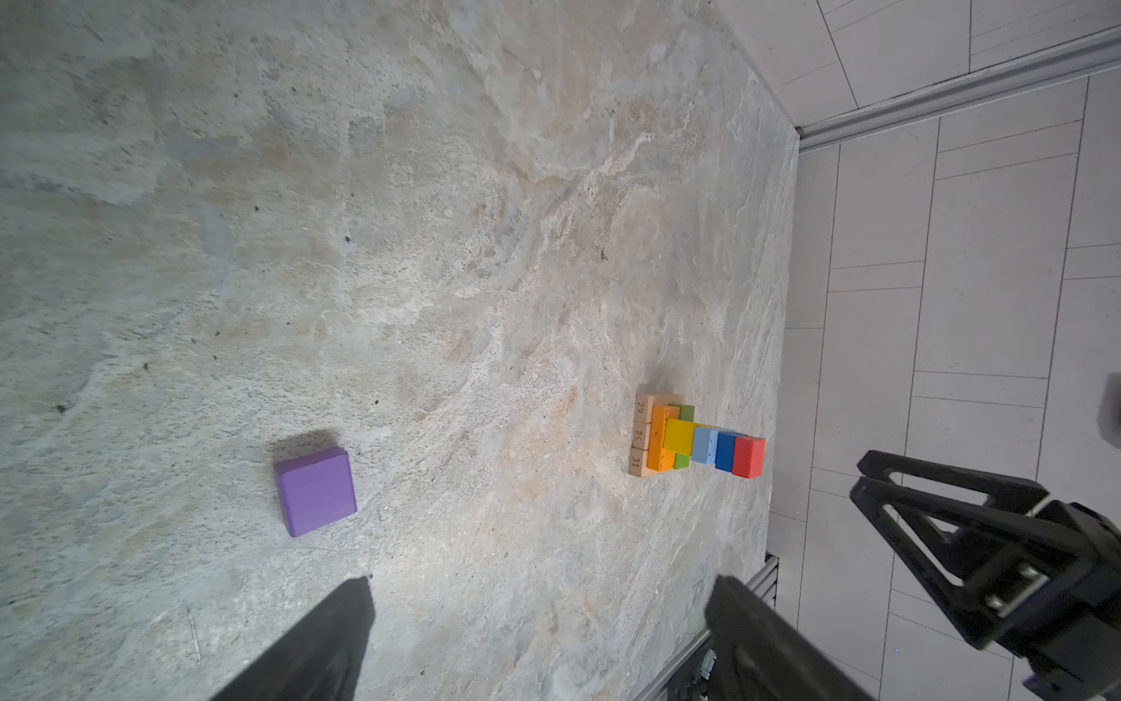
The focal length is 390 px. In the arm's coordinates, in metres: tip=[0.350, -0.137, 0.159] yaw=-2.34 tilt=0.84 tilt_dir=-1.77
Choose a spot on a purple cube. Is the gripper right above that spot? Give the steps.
Purple cube: pixel (313, 478)
Going straight down, the gripper lands at: (345, 473)
Gap right in the image: about -0.014 m
Gap up in the image: about 0.000 m
Image right, in the arm's axes = (cos(yaw), sin(yaw)) = (cos(-2.34), sin(-2.34)) = (-0.696, -0.718)
Image up, in the arm's axes = (-sin(yaw), cos(yaw)) = (0.718, -0.696)
Move = gap right * image right + gap up * image up = -0.014 * (-0.696, -0.718) + 0.000 * (0.718, -0.696) = (0.010, 0.010) m
Goal = tip + move = (0.350, -0.137) + (0.010, 0.010) = (0.360, -0.127) m
Distance to move = sqrt(0.010^2 + 0.010^2) = 0.014 m
Lined up (within 0.02 m)? 0.014 < 0.02, so yes
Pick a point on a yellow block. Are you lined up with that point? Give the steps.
Yellow block: pixel (679, 429)
Going straight down, the gripper lands at: (345, 473)
Gap right in the image: about 0.280 m
Gap up in the image: about -0.013 m, after correcting for the viewing angle (in raw pixels, the point is above the landing spot)
Image right, in the arm's axes = (cos(yaw), sin(yaw)) = (cos(-2.34), sin(-2.34)) = (-0.696, -0.718)
Image up, in the arm's axes = (-sin(yaw), cos(yaw)) = (0.718, -0.696)
Move = gap right * image right + gap up * image up = 0.280 * (-0.696, -0.718) + (-0.013) * (0.718, -0.696) = (-0.204, -0.192) m
Goal = tip + move = (0.350, -0.137) + (-0.204, -0.192) = (0.146, -0.329) m
Distance to move = sqrt((-0.204)^2 + (-0.192)^2) = 0.280 m
Lined up (within 0.02 m)? 0.280 >= 0.02, so no
